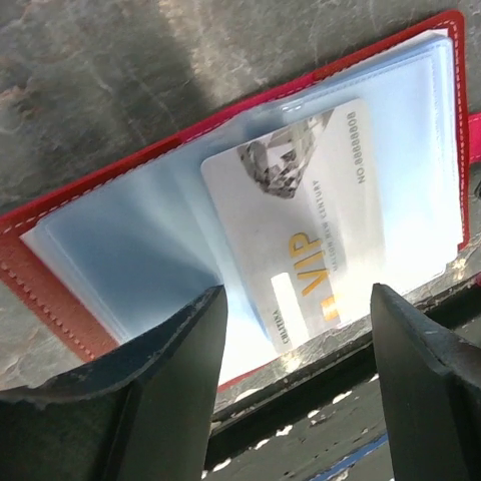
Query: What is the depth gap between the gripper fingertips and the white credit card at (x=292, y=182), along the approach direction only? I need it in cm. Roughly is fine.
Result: 2 centimeters
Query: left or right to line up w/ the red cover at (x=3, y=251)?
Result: left
